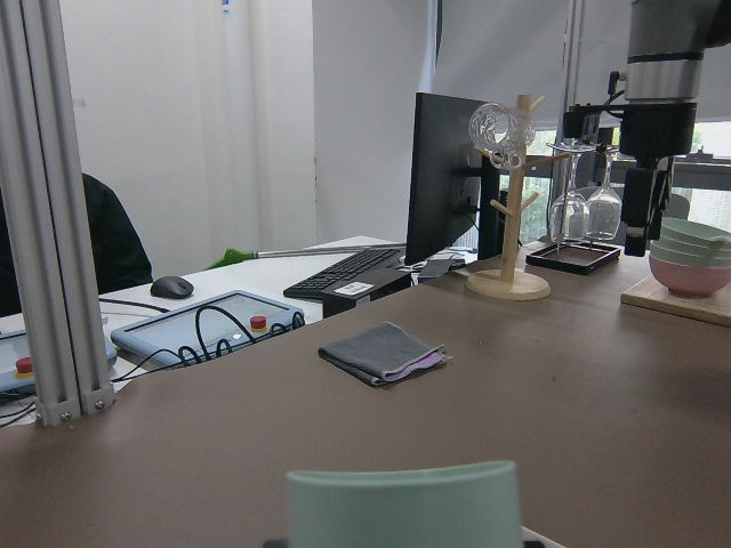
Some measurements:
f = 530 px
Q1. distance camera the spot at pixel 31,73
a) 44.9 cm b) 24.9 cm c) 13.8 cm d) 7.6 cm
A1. a

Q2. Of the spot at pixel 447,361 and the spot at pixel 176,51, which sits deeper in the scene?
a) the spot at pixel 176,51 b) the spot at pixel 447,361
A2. a

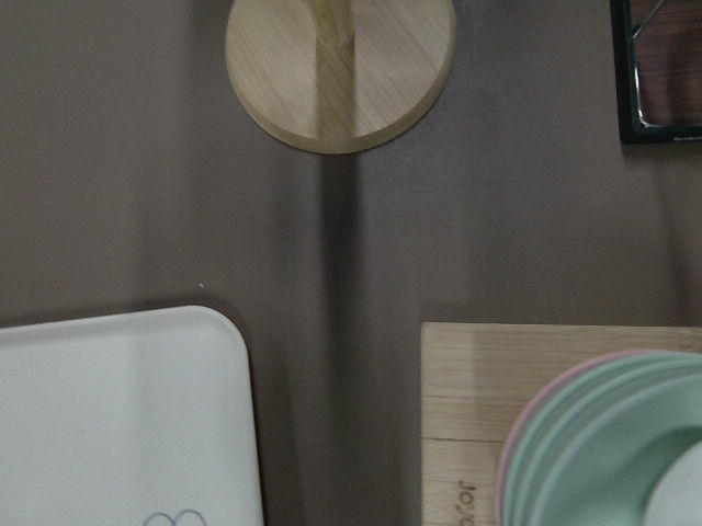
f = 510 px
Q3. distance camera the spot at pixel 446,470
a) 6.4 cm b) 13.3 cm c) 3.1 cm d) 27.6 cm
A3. d

